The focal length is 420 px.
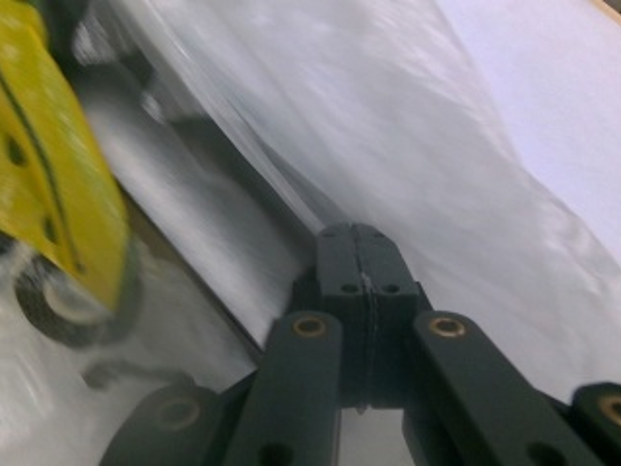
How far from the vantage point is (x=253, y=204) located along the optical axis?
0.483 feet

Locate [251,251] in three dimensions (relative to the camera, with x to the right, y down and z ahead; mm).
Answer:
(-19, 6, 138)

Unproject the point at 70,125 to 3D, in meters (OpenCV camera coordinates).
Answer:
(-0.057, -0.026, 0.100)

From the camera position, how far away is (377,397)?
0.265 feet

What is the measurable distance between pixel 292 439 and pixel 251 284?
84 millimetres

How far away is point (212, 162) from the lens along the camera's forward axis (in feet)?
0.508

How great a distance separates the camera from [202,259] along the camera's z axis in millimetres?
134

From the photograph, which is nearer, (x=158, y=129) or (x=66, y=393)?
(x=66, y=393)

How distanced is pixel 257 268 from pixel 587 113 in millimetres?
226

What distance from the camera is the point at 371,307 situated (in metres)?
0.081

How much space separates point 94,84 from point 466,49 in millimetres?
203

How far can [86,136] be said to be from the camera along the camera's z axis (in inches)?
4.08

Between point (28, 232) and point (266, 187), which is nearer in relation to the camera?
point (28, 232)

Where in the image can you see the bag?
(408,127)

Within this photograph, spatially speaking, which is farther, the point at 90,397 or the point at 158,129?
the point at 158,129

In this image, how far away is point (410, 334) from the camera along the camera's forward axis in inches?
2.84

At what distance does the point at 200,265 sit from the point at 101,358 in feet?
0.129

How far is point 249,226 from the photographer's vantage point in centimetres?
14.3
